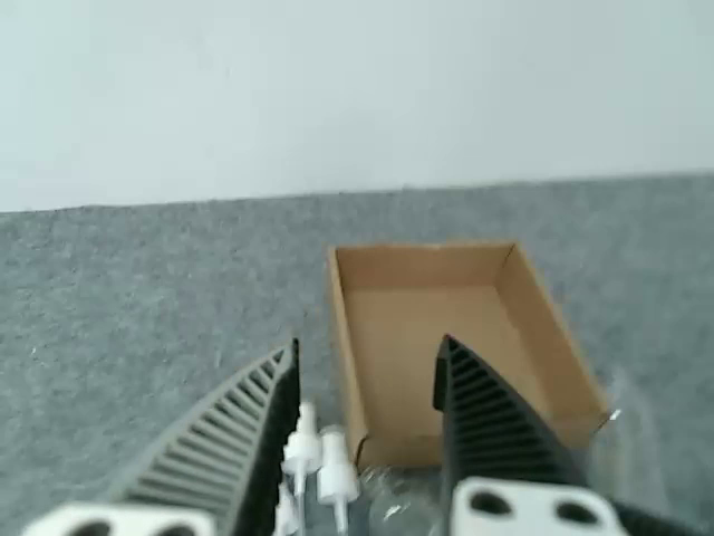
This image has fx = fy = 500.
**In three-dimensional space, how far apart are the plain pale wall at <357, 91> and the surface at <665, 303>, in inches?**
14.0 in

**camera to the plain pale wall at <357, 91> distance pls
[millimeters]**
508 mm

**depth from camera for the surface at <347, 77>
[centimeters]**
49.4 cm

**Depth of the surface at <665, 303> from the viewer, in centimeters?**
46.6 cm

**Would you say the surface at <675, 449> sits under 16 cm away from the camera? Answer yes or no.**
no

